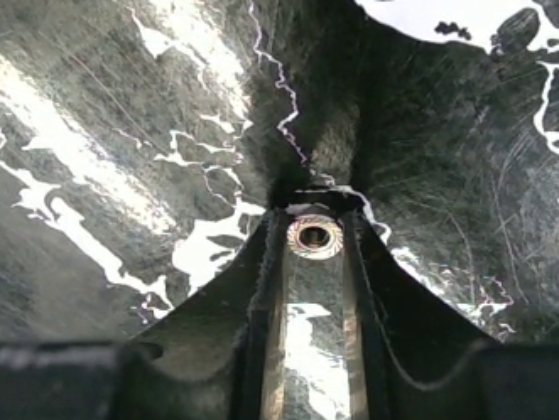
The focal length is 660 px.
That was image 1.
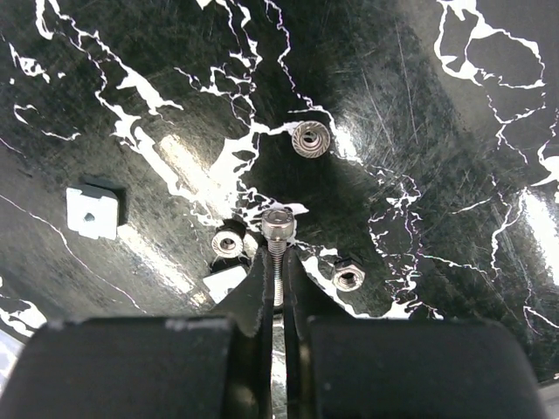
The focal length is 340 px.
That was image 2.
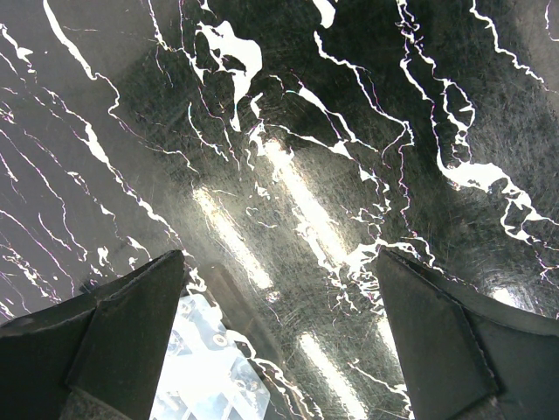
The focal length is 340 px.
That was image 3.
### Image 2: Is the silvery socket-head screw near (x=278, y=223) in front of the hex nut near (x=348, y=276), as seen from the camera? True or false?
True

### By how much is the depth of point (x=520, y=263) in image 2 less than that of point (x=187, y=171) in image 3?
7.1 cm

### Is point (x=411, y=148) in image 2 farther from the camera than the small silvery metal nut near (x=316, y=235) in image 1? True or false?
False

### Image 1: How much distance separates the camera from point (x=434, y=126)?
About 13.1 cm

